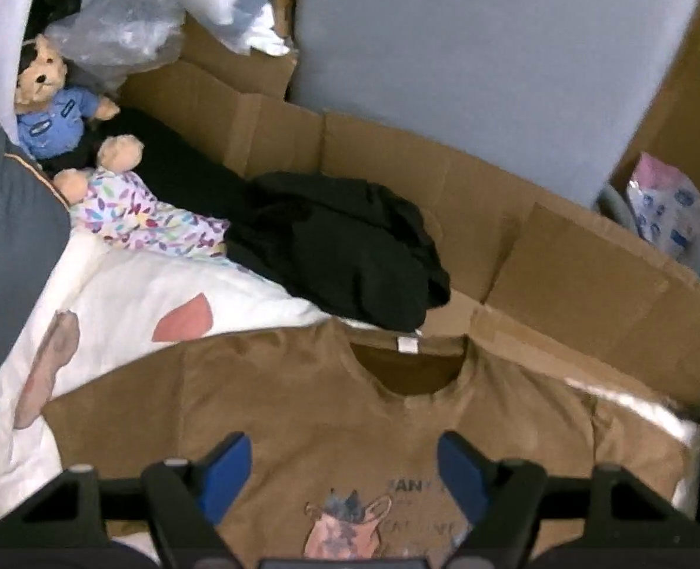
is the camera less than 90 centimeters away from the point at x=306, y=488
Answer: Yes
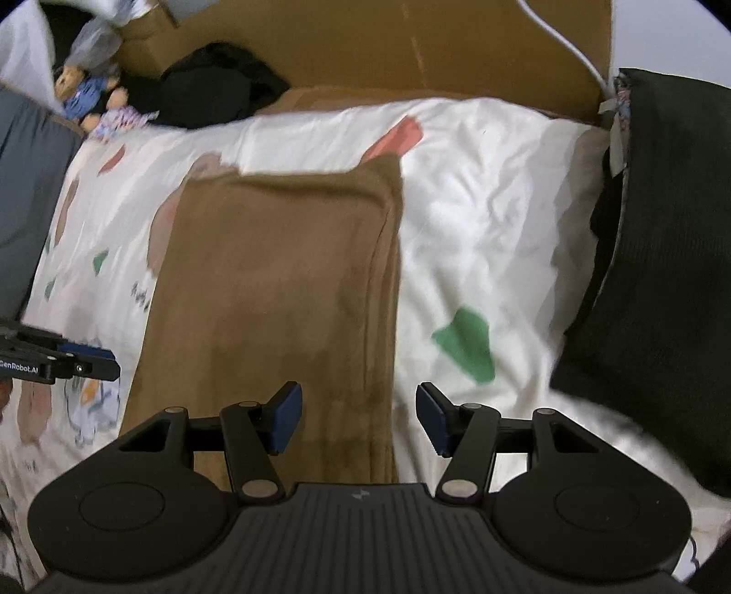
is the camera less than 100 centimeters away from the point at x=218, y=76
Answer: Yes
